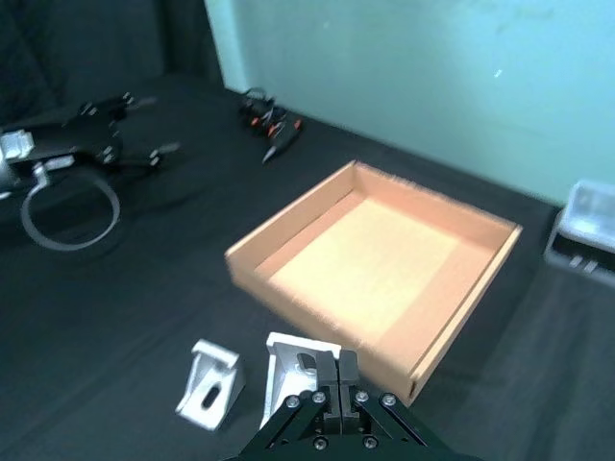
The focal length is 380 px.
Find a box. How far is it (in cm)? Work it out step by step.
Position in the image: (379, 264)
Edges: (293, 202), (467, 318)
Span in the image = sqrt((467 - 293)^2 + (318 - 202)^2) = 209 px
Physical span: about 20.3 cm
Distance = focal length * physical span / span in the image = 380 * 20.3 / 209 = 36.9 cm
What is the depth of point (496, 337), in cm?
32.1
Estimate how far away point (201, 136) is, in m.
0.606
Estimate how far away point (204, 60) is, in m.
0.996
